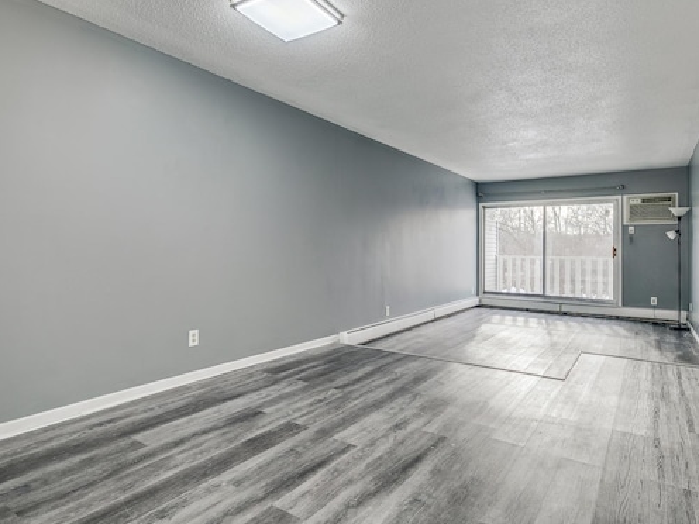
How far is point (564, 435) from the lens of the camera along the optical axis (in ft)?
7.36

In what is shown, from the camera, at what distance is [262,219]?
12.4 feet

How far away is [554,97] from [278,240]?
281cm

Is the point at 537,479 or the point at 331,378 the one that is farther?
the point at 331,378

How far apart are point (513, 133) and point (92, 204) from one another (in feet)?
13.5

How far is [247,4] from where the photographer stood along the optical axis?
238 centimetres

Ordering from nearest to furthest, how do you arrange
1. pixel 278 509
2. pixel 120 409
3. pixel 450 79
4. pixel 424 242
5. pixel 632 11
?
pixel 278 509
pixel 632 11
pixel 120 409
pixel 450 79
pixel 424 242

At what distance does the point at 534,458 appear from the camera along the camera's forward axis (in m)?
2.01

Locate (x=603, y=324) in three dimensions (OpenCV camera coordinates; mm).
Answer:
(3749, 922, 5778)

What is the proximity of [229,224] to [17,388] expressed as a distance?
1.69m

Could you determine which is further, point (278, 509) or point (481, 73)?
point (481, 73)

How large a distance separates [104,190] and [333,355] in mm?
2342

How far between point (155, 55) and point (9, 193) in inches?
53.0

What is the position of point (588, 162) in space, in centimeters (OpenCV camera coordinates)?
(359, -149, 592)

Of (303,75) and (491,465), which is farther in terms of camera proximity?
(303,75)

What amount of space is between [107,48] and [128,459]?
8.20ft

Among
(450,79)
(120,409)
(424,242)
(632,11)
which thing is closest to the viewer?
(632,11)

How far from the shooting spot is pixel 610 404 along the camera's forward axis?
8.77 feet

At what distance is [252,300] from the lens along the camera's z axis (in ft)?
12.1

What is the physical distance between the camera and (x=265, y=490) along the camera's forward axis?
5.99 ft

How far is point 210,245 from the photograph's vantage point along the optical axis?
336 centimetres

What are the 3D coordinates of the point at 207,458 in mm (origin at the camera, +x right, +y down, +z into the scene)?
(-706, 993, 2137)

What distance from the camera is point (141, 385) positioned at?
2.96m
